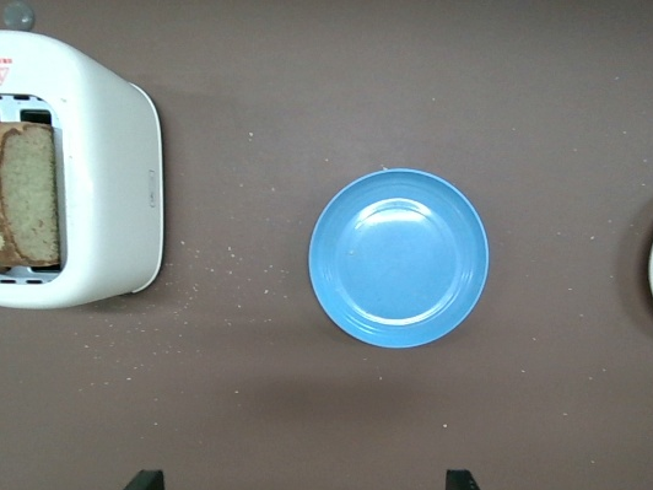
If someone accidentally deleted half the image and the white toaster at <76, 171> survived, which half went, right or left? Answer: right
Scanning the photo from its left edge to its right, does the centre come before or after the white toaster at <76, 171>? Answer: after
